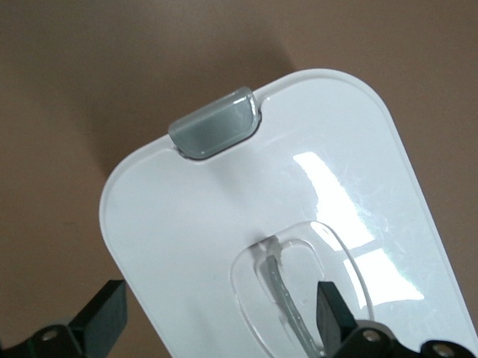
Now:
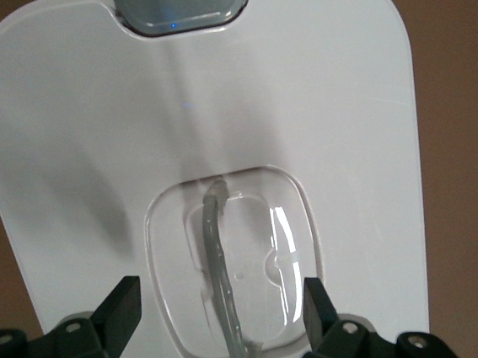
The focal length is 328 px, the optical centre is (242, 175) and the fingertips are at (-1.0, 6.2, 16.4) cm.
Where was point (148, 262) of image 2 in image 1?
[237, 305]
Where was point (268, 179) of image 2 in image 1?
[308, 229]
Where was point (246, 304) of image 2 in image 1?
[314, 320]
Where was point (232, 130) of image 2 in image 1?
[273, 204]
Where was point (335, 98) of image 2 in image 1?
[341, 163]
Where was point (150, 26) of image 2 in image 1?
[203, 153]
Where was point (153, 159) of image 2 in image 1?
[224, 237]
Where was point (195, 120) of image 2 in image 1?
[246, 204]
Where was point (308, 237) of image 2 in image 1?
[348, 263]
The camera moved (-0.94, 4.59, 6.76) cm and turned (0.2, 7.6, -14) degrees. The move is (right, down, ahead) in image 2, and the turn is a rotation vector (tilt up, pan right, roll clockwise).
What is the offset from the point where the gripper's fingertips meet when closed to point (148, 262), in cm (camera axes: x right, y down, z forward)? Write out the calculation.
Same point in image 1: (237, 305)
Lens distortion: small
With the camera's turn undone = (237, 305) rotated by (-0.2, -7.6, 14) degrees = (161, 298)
Parallax in y = 298 - 262 = 36 px
Pixels from centre = 298 - 175 = 123 px
Depth = (focal length * move down - pixels from centre * move ahead) / parallax = (328 * 4.59 - 123 * 6.76) / 36 = (1505.52 - 831.48) / 36 = 674.04 / 36 = 18.7 cm
Right of the camera = (x - centre x) * depth / focal length = (148 - 242) * 18.7 / 328 = -5.4 cm
Down from the camera = (y - centre y) * depth / focal length = (262 - 175) * 18.7 / 328 = 5.0 cm
Offset = (right, down, depth) - fingertips = (-5.4, 5.0, 18.7) - (-1.0, 6.2, 16.4) = (-4.4, -1.2, 2.3) cm
Is that point where the fingertips would close? no
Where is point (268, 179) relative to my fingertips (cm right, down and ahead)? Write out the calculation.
Same point in image 1: (308, 229)
Lens distortion: small
With the camera's turn undone = (308, 229) rotated by (-0.2, -7.6, 14) degrees = (249, 238)
Parallax in y = 238 - 179 = 59 px
Pixels from centre = 238 - 175 = 63 px
Depth = (focal length * move down - pixels from centre * move ahead) / parallax = (328 * 4.59 - 63 * 6.76) / 59 = (1505.52 - 425.88) / 59 = 1079.64 / 59 = 18.3 cm
Right of the camera = (x - centre x) * depth / focal length = (268 - 242) * 18.3 / 328 = 1.5 cm
Down from the camera = (y - centre y) * depth / focal length = (179 - 175) * 18.3 / 328 = 0.2 cm
Offset = (right, down, depth) - fingertips = (1.5, 0.2, 18.3) - (-1.0, 6.2, 16.4) = (2.5, -6.0, 1.9) cm
Is that point where the fingertips would close? no
